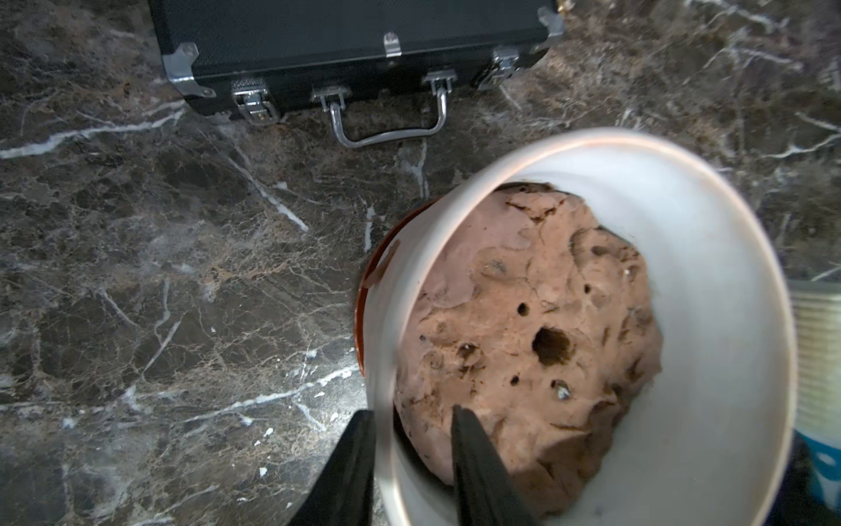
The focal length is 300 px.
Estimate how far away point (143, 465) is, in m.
0.23
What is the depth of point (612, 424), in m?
0.19
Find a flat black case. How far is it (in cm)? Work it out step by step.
Pixel: (355, 41)
Opposite edges: (165, 73), (513, 73)
Apparent size = 513 - 165 = 348 px
Real size ≈ 26.6 cm
Distance from the camera = focal length · real size / apparent size = 300 · 26.6 / 348 = 22.9 cm
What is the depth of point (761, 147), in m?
0.38
